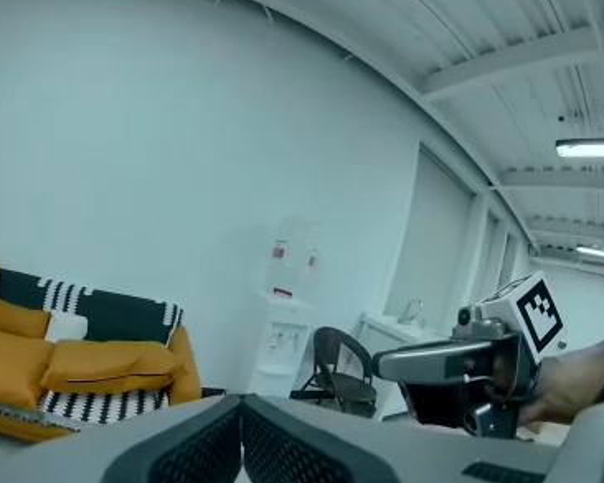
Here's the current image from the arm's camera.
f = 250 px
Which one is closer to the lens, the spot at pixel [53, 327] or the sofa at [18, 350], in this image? The sofa at [18, 350], by the look of it.
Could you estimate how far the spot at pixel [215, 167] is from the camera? 1379 millimeters.
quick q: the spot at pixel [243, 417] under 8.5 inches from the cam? yes
